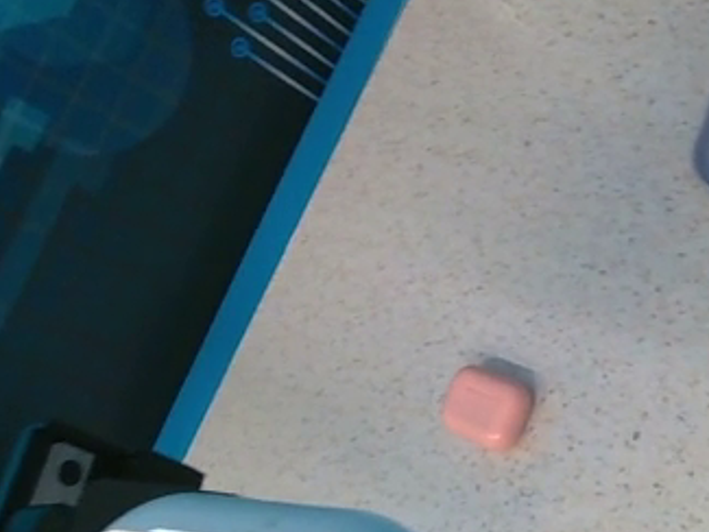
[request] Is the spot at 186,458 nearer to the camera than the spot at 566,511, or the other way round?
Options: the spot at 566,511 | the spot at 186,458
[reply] the spot at 566,511
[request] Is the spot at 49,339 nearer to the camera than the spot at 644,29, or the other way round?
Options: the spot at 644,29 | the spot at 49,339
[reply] the spot at 644,29
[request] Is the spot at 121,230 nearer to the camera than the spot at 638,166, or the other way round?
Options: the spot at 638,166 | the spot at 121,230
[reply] the spot at 638,166
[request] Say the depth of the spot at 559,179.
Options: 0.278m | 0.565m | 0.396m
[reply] 0.565m
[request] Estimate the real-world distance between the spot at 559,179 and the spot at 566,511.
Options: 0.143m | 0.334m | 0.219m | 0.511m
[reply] 0.219m
